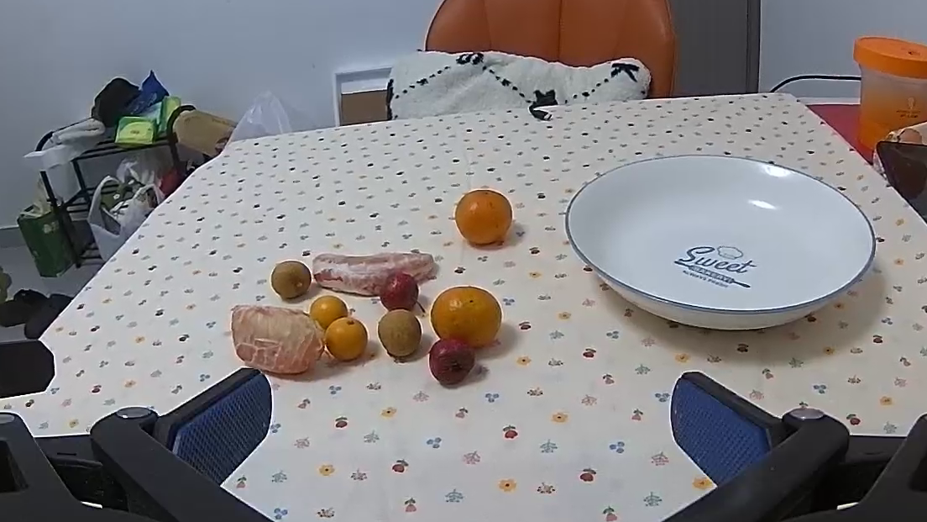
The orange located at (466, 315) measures 0.04 m across.
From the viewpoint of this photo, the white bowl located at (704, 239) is 0.42 m away.
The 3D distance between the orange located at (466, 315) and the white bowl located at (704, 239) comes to 0.19 m.
